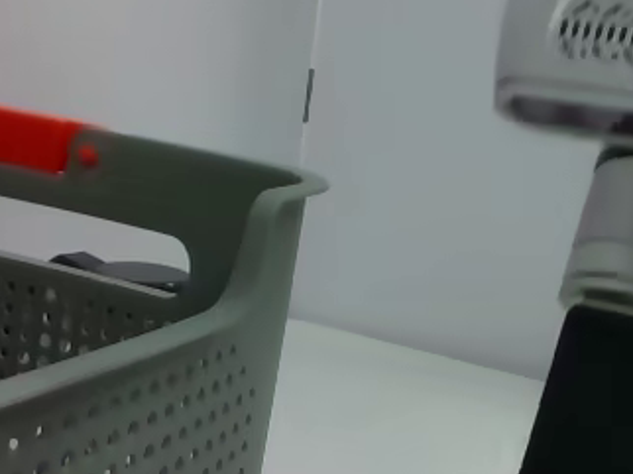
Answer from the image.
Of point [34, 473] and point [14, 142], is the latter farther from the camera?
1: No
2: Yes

2: Yes

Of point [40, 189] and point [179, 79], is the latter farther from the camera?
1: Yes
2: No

1: Yes

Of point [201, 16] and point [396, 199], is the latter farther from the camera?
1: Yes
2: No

1: Yes

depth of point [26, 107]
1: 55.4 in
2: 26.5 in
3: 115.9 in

2: 26.5 in

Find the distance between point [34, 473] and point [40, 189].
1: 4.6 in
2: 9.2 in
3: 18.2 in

2: 9.2 in

